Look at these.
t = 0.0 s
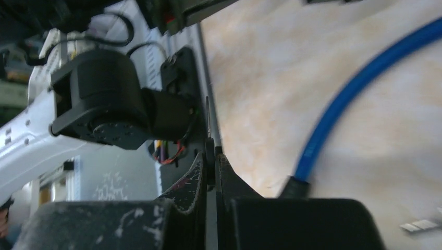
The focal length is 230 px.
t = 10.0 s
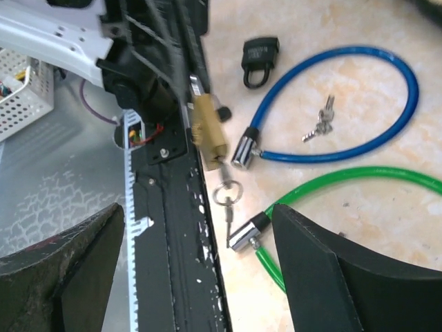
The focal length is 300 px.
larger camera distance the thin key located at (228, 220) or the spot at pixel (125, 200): spot at pixel (125, 200)
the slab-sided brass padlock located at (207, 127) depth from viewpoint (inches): 5.9
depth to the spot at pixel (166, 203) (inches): 17.3
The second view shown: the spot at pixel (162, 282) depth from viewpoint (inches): 15.2
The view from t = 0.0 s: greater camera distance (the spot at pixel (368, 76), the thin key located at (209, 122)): thin key located at (209, 122)
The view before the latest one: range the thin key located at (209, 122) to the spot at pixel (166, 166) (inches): 4.0
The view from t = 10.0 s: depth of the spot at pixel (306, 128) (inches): 16.2
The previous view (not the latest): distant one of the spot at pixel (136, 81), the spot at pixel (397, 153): spot at pixel (136, 81)
